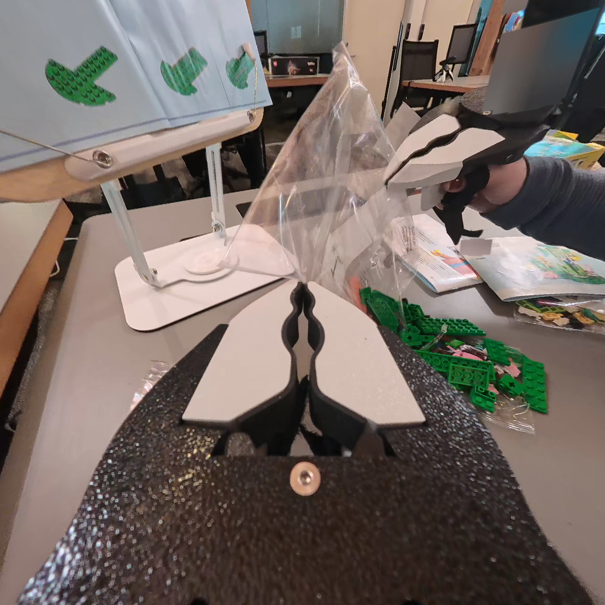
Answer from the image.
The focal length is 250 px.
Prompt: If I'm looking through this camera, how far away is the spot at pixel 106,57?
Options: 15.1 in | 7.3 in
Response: 7.3 in

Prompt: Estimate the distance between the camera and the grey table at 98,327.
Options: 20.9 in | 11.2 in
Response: 11.2 in

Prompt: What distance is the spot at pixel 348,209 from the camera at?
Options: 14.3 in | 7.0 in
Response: 7.0 in

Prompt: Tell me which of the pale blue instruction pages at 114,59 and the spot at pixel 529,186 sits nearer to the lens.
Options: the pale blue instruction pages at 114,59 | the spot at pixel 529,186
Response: the pale blue instruction pages at 114,59

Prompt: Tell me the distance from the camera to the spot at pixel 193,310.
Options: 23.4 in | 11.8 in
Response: 11.8 in

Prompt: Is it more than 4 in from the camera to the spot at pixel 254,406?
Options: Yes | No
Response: No

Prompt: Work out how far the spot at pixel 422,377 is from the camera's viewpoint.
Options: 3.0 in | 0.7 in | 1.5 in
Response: 3.0 in

